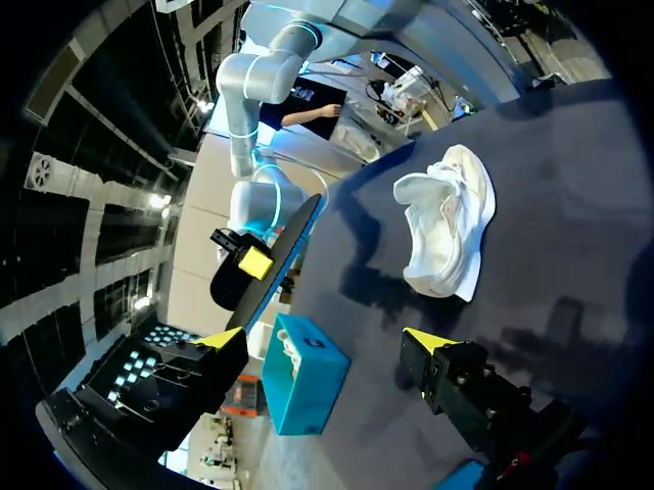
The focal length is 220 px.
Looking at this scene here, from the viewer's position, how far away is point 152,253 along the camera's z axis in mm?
4895

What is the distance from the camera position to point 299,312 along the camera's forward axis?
0.981 m

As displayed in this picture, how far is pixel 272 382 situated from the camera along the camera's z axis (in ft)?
2.419

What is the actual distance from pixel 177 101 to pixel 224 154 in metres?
4.153

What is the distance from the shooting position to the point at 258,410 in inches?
111.28

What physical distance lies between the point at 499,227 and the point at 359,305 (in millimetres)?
409

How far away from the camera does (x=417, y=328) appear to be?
370mm

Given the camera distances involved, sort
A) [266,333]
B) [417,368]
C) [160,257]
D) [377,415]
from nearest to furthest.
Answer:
[417,368] < [377,415] < [266,333] < [160,257]

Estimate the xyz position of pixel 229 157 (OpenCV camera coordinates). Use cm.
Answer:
(-101.0, -97.5, 197.3)

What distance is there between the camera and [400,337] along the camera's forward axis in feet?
1.317

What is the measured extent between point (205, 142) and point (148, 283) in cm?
569.1

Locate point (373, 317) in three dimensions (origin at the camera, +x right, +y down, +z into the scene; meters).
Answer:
(0.118, 0.167, 0.502)

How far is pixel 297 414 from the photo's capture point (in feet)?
1.519

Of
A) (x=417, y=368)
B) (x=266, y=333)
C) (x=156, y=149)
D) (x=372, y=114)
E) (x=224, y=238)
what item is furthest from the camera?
(x=156, y=149)

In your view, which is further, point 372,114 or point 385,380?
point 372,114

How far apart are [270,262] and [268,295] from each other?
4.2 centimetres

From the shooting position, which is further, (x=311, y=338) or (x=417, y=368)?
(x=311, y=338)

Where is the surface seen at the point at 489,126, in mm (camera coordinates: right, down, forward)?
(337, -254, 289)

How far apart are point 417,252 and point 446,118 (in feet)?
5.943

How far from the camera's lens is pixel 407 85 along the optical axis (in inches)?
63.47

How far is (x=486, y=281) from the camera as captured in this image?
26.5 centimetres

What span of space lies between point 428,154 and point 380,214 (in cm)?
22.4

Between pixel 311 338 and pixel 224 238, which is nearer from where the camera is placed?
pixel 224 238
